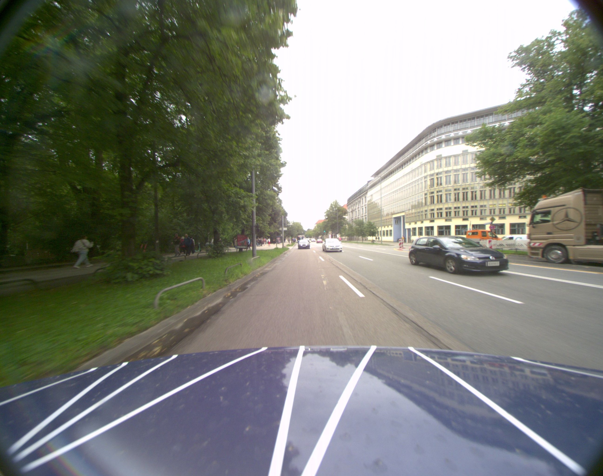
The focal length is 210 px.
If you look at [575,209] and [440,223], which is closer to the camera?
[575,209]

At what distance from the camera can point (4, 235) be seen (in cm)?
1295

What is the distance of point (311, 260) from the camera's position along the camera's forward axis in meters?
16.0

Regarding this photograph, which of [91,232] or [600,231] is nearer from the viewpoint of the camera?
[600,231]

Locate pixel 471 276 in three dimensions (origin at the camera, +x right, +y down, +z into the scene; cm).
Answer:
(656, 142, 824)

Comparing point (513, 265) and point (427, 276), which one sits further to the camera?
point (513, 265)

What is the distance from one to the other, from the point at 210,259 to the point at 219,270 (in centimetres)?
520

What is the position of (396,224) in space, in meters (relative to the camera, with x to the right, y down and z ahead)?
(25.95, -4.47, 58.81)

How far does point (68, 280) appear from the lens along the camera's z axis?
26.2 ft

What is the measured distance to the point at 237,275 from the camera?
7.93 meters

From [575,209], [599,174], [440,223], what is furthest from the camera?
[440,223]

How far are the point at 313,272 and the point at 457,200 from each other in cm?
4122

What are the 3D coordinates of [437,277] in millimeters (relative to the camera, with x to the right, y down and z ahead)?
(5322, 1467, 8394)

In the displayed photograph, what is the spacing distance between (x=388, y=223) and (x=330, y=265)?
5538 centimetres

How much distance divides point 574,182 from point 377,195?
5979cm

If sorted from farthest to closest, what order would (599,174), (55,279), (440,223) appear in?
(440,223) → (599,174) → (55,279)

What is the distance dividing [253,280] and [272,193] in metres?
10.3

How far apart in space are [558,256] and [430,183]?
3581cm

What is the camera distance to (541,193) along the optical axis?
635 inches

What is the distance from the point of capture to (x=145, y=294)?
5.88 m

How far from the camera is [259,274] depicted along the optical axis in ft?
33.1

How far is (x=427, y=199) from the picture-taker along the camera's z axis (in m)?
43.3

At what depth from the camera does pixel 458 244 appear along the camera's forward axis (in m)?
23.8
